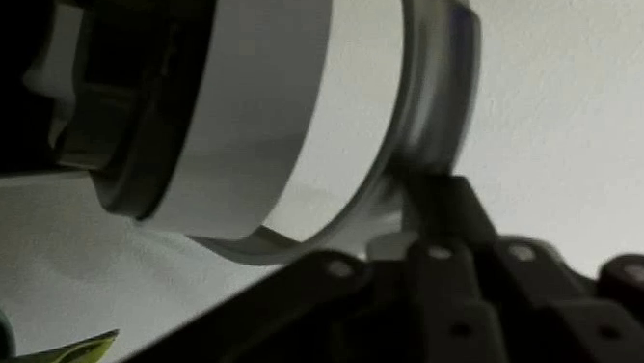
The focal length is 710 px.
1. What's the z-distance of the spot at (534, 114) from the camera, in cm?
about 65.1 centimeters
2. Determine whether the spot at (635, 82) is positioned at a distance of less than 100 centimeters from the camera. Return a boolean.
true
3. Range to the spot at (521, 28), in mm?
about 647 millimeters
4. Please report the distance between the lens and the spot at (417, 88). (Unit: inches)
about 6.5 inches
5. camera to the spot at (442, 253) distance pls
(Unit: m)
about 0.128 meters
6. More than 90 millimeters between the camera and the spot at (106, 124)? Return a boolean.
true
